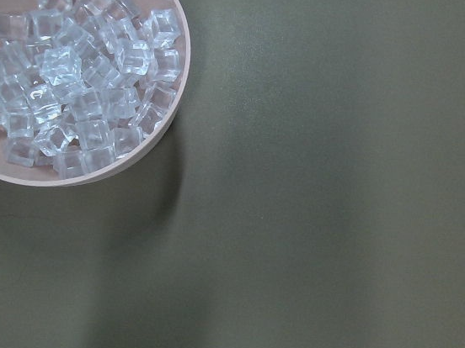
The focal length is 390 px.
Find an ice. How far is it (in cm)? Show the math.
Position in the image: (61, 66)
Edges: (42, 65), (81, 65)
Size in pixels = 81 - 42 = 39 px
Actual size: about 3.0 cm
Depth = focal length * actual size / size in pixels = 390 * 3.0 / 39 = 30.0 cm
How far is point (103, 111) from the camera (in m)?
0.317
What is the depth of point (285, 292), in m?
0.336
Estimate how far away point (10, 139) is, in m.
0.320
